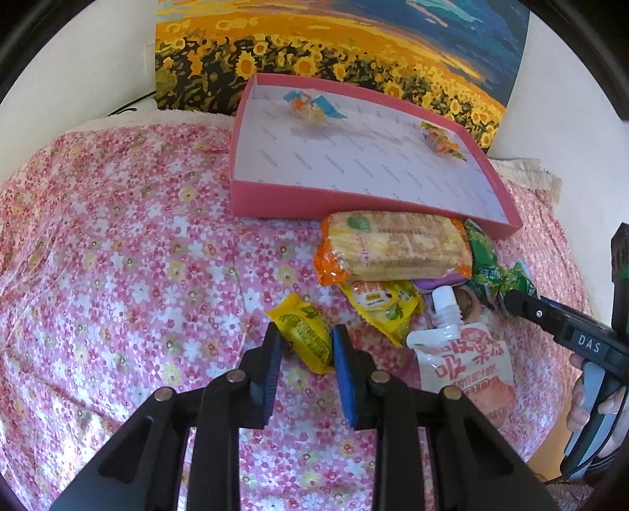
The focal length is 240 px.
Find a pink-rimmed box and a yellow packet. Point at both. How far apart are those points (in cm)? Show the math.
Pink-rimmed box: at (372, 160), depth: about 19.4 cm
Yellow packet: at (298, 320), depth: about 11.3 cm
Offset across the image: about 13.6 cm
Depth offset = 19.4 - 11.3 = 8.1 cm
Distance = sqrt(offset across the image^2 + depth offset^2) = sqrt(13.6^2 + 8.1^2) = 15.8 cm
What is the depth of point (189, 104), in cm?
19.8
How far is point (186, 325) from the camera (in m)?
0.117
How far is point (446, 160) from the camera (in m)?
0.230
